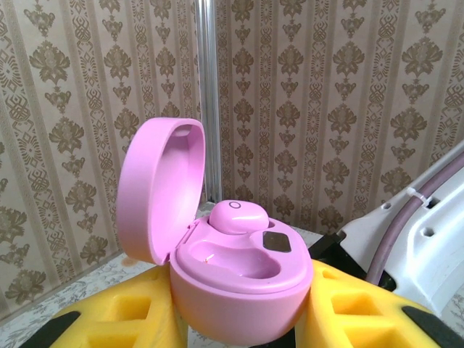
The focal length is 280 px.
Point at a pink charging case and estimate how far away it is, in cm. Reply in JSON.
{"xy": [241, 264], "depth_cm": 8.1}
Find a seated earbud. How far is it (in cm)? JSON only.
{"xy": [233, 217], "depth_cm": 9.3}
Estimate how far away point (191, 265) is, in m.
0.069
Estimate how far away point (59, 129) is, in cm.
55.0
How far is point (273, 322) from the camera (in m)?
0.065
